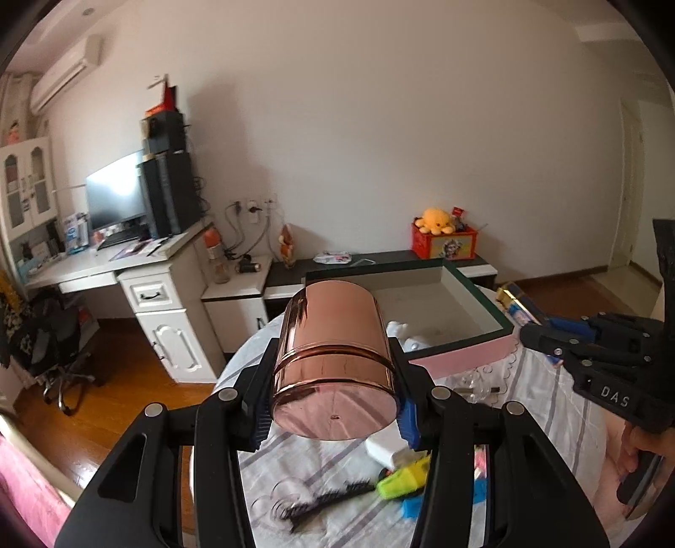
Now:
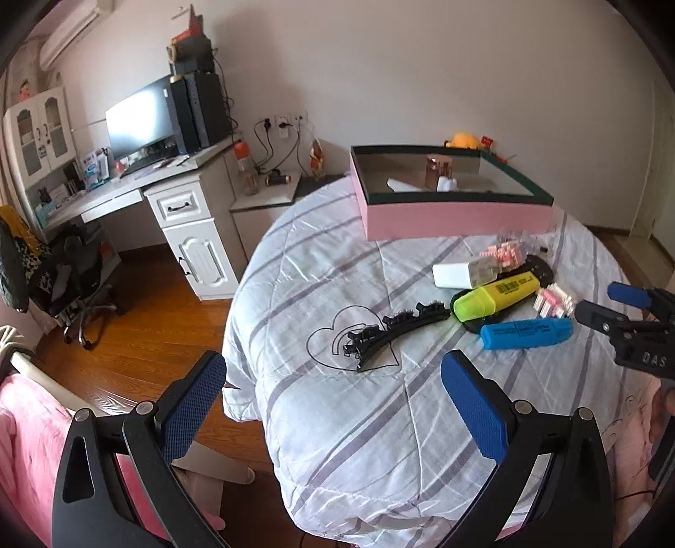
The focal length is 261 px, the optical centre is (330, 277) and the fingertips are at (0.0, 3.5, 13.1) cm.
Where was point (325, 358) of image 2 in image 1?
[266, 520]
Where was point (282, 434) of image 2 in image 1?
out of view
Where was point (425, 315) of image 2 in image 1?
[350, 492]
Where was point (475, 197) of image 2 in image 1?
[423, 353]
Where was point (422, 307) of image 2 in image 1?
[348, 485]
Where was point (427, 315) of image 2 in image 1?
[353, 491]
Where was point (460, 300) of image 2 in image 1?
[382, 483]
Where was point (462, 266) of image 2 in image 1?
[387, 454]
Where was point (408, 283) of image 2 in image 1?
[342, 454]
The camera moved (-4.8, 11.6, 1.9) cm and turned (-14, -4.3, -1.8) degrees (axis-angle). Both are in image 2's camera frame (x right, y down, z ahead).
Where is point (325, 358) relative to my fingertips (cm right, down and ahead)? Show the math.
Same point in image 1: (266, 520)
Lens distortion: too large to triangulate
Depth by eye ≈ 18.4 cm
Right of the camera ≈ -0.4 cm
Down from the camera ≈ 5.9 cm
Offset = (right, down, depth) - fingertips = (-0.4, 5.9, 18.4) - (0.0, 3.5, 13.1) = (-0.4, 2.4, 5.3) cm
Between the fingers? no
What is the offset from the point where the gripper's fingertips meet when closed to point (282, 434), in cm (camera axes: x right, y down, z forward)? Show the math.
Same point in image 1: out of view, so can't triangulate
Depth by eye ≈ 16.0 cm
Right of the camera ≈ -3.5 cm
Down from the camera ≈ 11.3 cm
Offset = (right, down, depth) - fingertips = (-3.5, 11.3, 16.0) - (0.0, 3.5, 13.1) = (-3.5, 7.8, 2.9) cm
Between the fingers? no
